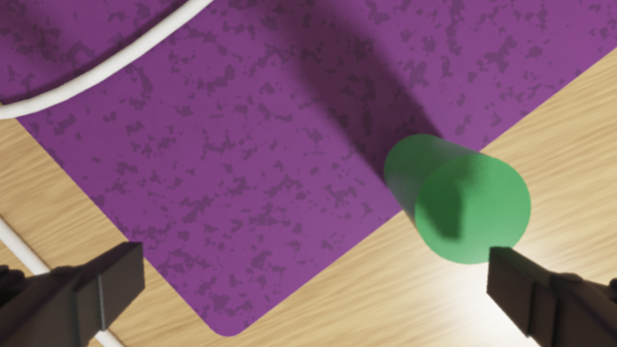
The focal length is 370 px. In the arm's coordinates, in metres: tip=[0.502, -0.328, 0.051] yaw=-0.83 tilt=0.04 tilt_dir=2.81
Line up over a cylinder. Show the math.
Cylinder: pixel (458, 197)
Going straight down, the gripper lands at: (321, 194)
Offset right in the picture ≈ 0.047 m
Offset up in the picture ≈ 0.018 m
Picture right, in the arm's axes = (cos(yaw), sin(yaw)) = (cos(-0.83), sin(-0.83)) = (0.675, -0.738)
Picture up, in the arm's axes = (-sin(yaw), cos(yaw)) = (0.738, 0.675)
Move = offset right * picture right + offset up * picture up = 0.047 * (0.675, -0.738) + 0.018 * (0.738, 0.675) = (0.045, -0.023) m
Goal = tip + move = (0.502, -0.328) + (0.045, -0.023) = (0.547, -0.351) m
Distance to move = sqrt(0.045^2 + (-0.023)^2) = 0.051 m
Lined up before moving (within 0.02 m)? 0.051 >= 0.02, so no
